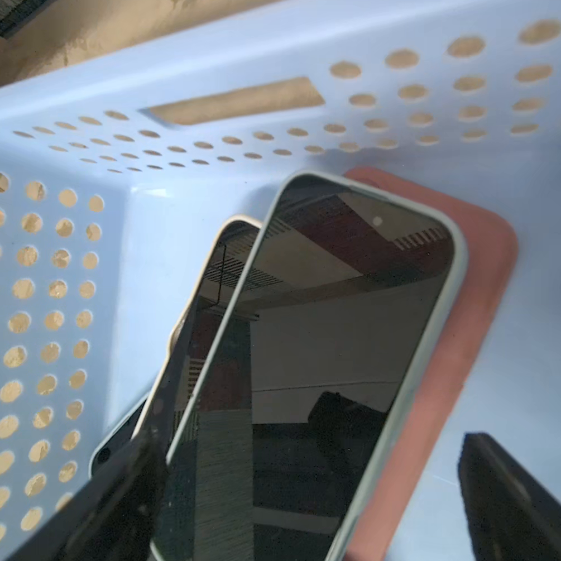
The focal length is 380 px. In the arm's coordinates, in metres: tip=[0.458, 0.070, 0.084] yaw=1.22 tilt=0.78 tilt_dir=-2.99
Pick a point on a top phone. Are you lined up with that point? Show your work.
Top phone: at (337, 346)
Where the gripper would land if lowered vertically: (355, 428)
Error right in the image: about -0.007 m
Error up in the image: about 0.024 m
Image right, in the arm's axes = (cos(yaw), sin(yaw)) = (cos(1.22), sin(1.22)) = (0.344, 0.939)
Image up, in the arm's axes = (-sin(yaw), cos(yaw)) = (-0.939, 0.344)
Move = error right * image right + error up * image up = -0.007 * (0.344, 0.939) + 0.024 * (-0.939, 0.344) = (-0.025, 0.002) m
Target = tip + move = (0.458, 0.070) + (-0.025, 0.002) = (0.433, 0.072) m
Length of the move = sqrt((-0.025)^2 + 0.002^2) = 0.025 m
Lined up (within 0.02 m)? 0.025 >= 0.02, so no
